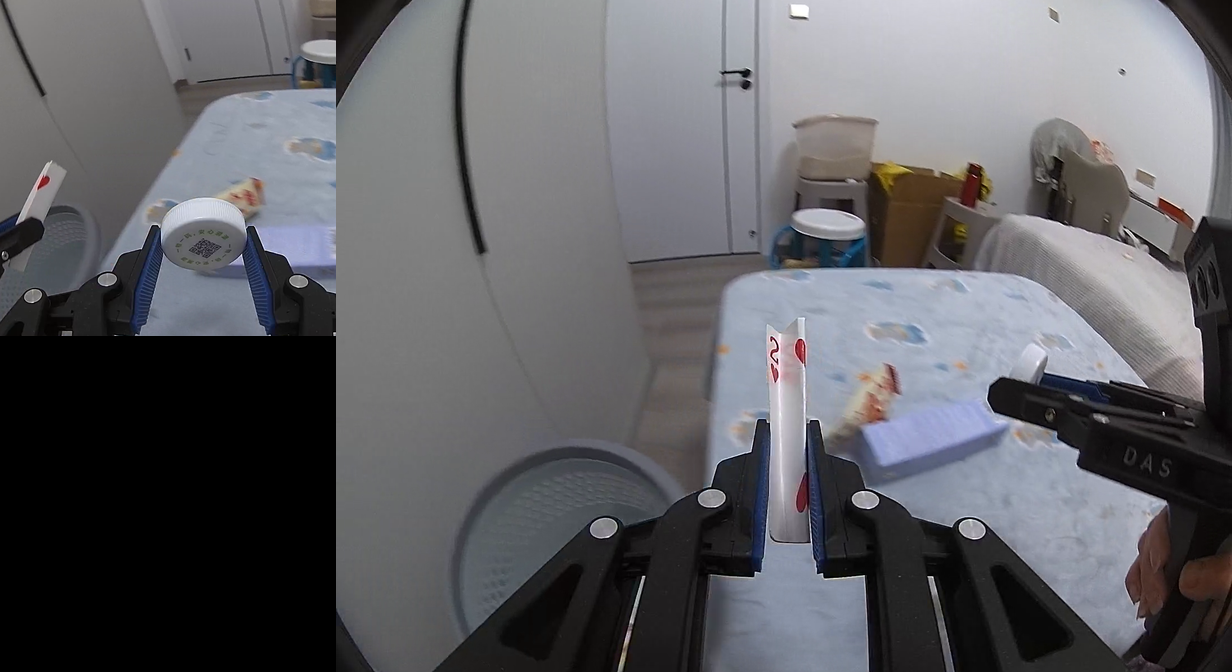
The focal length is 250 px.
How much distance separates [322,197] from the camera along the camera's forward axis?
26.1cm

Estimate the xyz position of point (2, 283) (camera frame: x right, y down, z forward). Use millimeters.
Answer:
(-324, 215, 370)

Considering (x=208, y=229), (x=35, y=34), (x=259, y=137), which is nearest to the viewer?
(x=208, y=229)

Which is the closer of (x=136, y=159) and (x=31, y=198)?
(x=31, y=198)

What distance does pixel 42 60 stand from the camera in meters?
0.532

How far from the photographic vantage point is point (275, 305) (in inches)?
2.54

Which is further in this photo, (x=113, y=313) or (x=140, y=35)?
(x=140, y=35)

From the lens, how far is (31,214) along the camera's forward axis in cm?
16.6

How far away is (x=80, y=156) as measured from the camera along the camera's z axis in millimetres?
661

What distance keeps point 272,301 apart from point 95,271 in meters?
0.278

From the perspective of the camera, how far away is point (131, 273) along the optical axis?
86 mm

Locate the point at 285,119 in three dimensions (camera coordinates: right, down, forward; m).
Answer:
(0.209, -0.088, 0.413)

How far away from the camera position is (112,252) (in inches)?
12.65

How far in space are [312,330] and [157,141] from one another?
906mm

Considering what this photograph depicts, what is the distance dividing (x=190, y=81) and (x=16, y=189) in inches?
69.84

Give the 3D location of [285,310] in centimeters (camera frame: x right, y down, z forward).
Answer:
(3.4, 4.4, 6.2)

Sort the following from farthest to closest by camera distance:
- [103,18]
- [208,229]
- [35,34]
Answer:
[103,18], [35,34], [208,229]

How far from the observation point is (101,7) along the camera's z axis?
0.649 metres

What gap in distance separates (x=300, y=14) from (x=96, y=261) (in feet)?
5.594

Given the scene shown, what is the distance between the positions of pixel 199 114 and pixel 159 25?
0.793m

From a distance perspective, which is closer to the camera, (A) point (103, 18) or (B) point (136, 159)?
(A) point (103, 18)

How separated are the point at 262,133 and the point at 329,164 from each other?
0.135 metres

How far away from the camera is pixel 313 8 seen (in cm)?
98.3
